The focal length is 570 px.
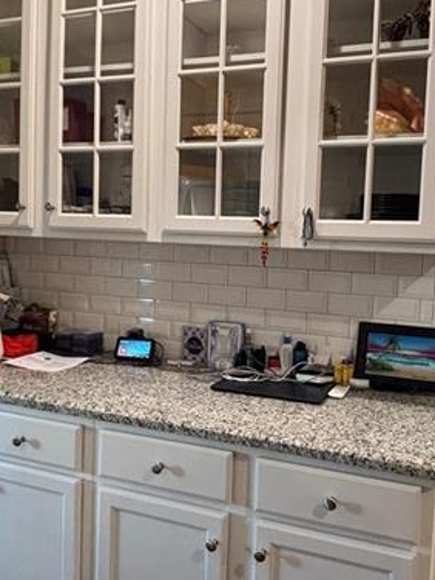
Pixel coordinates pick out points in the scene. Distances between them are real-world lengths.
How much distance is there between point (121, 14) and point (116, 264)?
94 cm

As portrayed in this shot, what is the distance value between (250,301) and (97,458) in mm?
788

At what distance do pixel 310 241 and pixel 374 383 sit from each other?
0.53m

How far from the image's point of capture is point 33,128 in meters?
2.12

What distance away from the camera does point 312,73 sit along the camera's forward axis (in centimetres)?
169

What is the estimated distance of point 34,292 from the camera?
254 centimetres

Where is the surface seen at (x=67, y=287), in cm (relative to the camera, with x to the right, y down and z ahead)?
(-64, -1, 248)

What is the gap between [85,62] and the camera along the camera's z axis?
6.86 ft

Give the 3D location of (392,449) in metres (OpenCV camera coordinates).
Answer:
(0.43, 0.39, 1.37)

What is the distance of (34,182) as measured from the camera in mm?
2135

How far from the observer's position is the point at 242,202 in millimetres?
1853

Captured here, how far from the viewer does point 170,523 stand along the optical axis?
1.60 meters

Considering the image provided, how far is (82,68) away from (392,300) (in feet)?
4.50

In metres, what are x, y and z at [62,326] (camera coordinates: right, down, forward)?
(-0.65, 0.15, 2.48)

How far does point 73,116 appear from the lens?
6.87 feet

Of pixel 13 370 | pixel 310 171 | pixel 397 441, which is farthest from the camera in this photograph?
pixel 13 370

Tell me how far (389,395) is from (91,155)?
133cm

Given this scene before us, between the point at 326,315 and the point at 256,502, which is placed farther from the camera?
the point at 326,315

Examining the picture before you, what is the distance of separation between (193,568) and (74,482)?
428mm

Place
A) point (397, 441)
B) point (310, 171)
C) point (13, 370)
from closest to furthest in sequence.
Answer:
point (397, 441), point (310, 171), point (13, 370)

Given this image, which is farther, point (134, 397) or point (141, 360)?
point (141, 360)

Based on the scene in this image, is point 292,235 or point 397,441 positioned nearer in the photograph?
point 397,441

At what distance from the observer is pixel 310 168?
1718 mm
